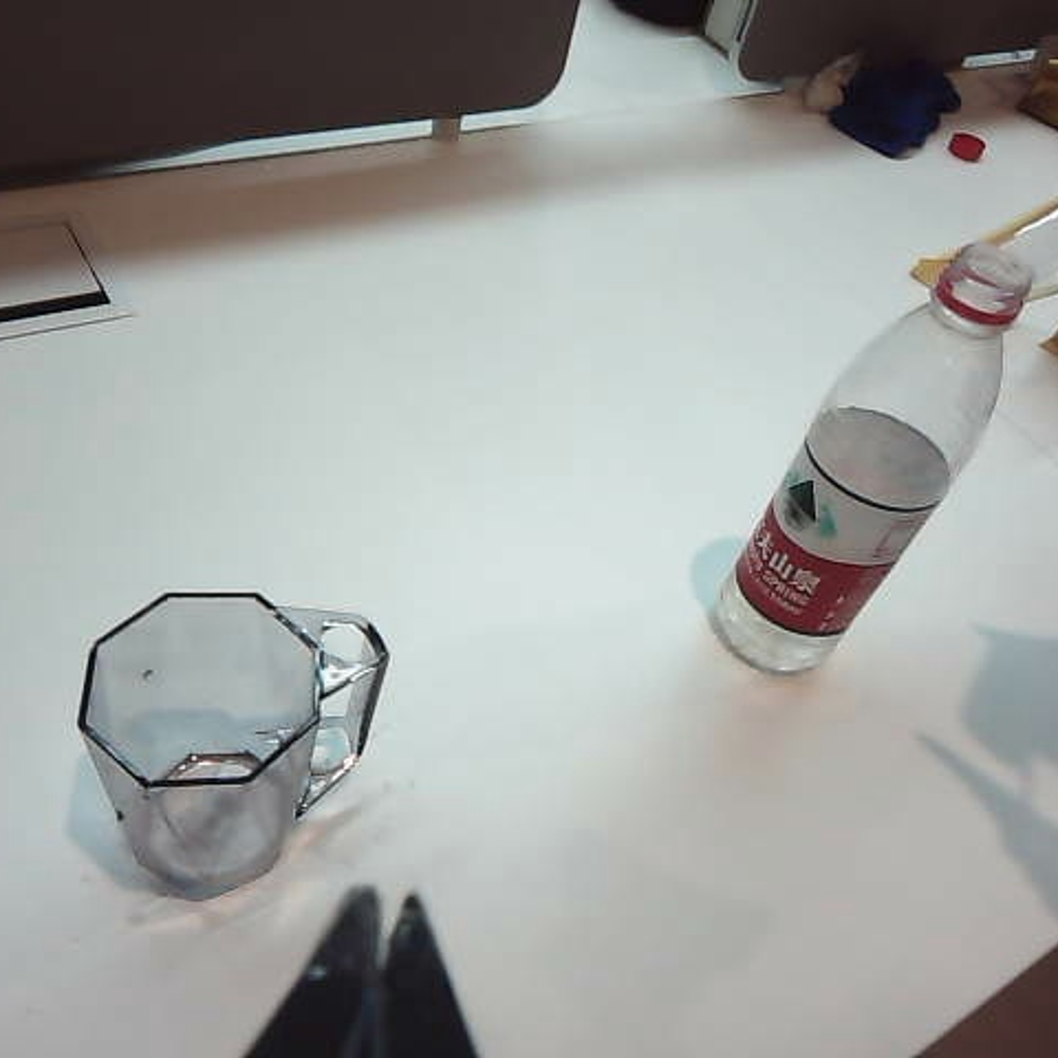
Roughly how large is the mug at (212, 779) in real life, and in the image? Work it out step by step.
Real size ~ 12.0 cm
Edges: (189, 891), (251, 593)
Size in pixels = sqrt((251 - 189)**2 + (891 - 593)**2) = 304 px
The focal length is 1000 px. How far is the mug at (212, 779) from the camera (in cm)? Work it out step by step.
Distance = focal length * real size / size in pixels = 1000 * 12.0 / 304 = 39.5 cm
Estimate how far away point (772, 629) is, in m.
0.492
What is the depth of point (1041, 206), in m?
0.935
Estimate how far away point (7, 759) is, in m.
0.421
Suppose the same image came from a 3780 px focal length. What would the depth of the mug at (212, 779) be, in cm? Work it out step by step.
Distance = focal length * real size / size in pixels = 3780 * 12.0 / 304 = 149.2 cm
